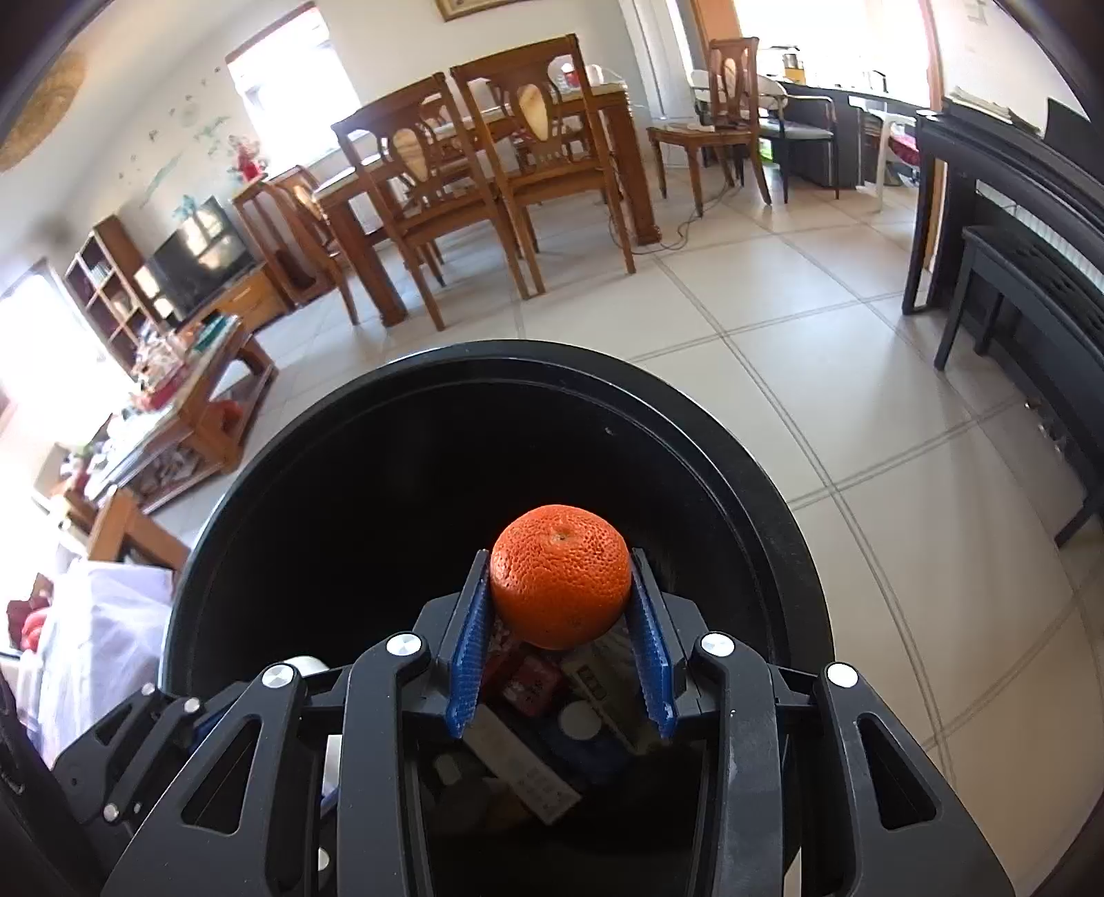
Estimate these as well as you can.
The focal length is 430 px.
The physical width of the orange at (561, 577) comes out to 3.5 cm.
